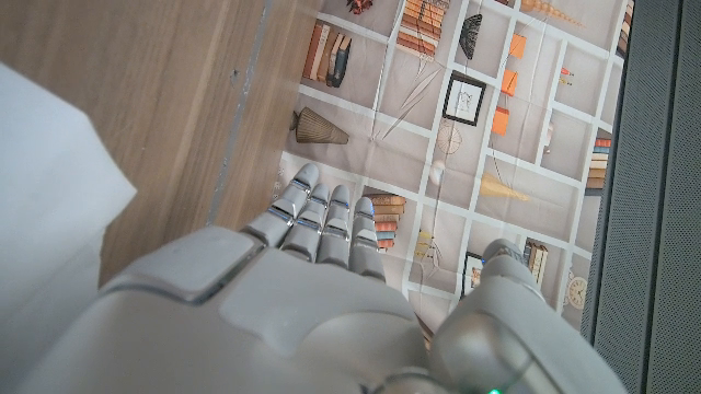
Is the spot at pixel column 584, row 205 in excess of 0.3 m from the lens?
yes

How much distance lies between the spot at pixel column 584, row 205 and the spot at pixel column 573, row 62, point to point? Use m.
0.358 m

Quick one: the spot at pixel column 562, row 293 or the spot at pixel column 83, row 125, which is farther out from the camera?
the spot at pixel column 562, row 293

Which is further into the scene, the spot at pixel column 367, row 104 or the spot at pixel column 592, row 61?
the spot at pixel column 592, row 61

